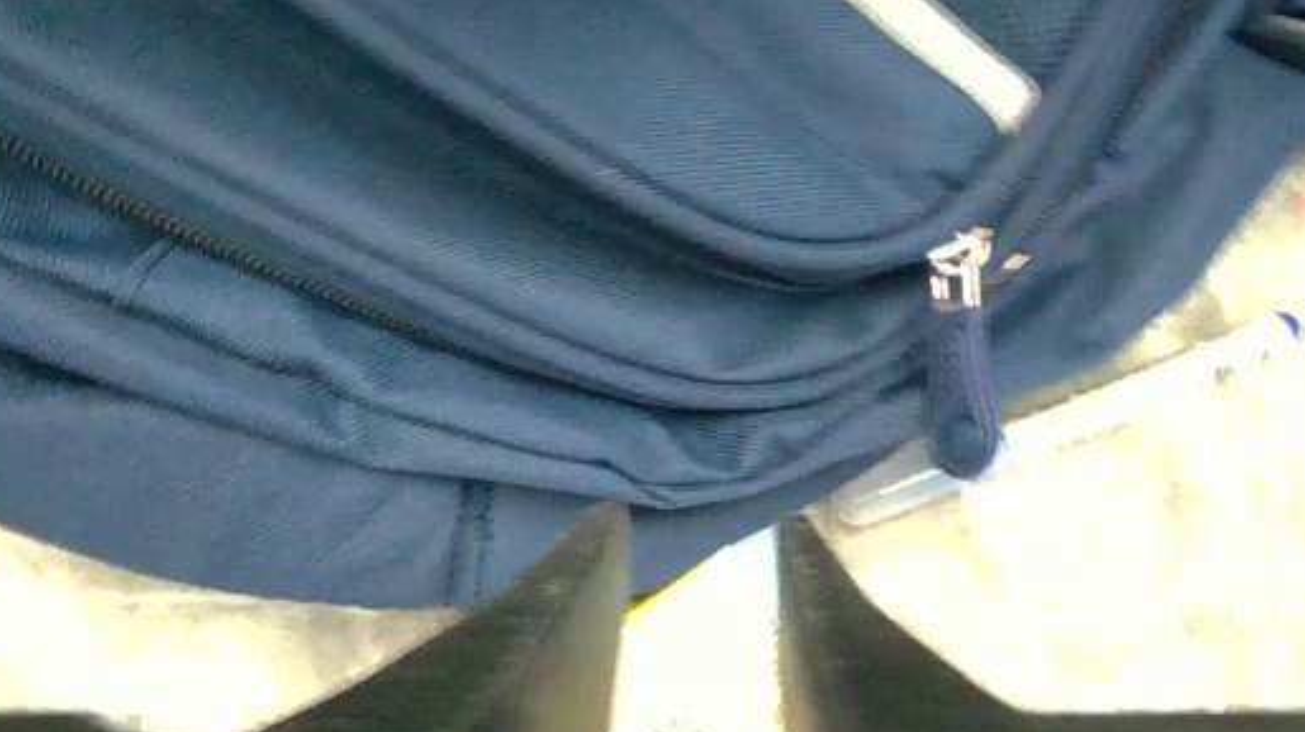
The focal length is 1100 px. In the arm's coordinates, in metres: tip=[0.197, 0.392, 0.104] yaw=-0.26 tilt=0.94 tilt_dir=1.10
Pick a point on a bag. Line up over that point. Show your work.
Bag: at (325, 178)
Going straight down, the gripper lands at: (633, 511)
Gap right in the picture ≈ -0.050 m
Gap up in the picture ≈ 0.052 m
Picture right, in the arm's axes = (cos(yaw), sin(yaw)) = (cos(-0.26), sin(-0.26)) = (0.966, -0.257)
Picture up, in the arm's axes = (-sin(yaw), cos(yaw)) = (0.257, 0.966)
Move = gap right × picture right + gap up × picture up = -0.050 × (0.966, -0.257) + 0.052 × (0.257, 0.966) = (-0.035, 0.063) m
New position = tip + move = (0.197, 0.392) + (-0.035, 0.063) = (0.162, 0.455) m
Length of the move = √((-0.035)² + 0.063²) = 0.072 m
Lined up already (within 0.02 m)? 0.072 ≥ 0.02, so no
